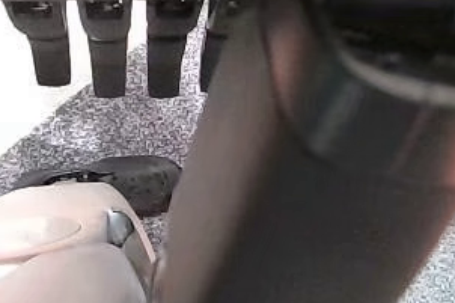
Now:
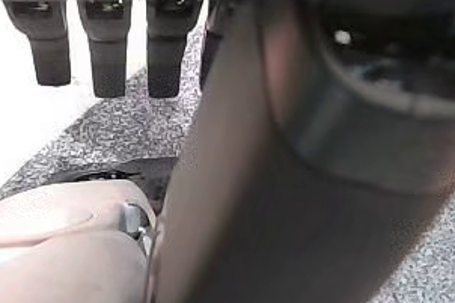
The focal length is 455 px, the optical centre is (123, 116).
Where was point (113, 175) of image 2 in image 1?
[86, 176]
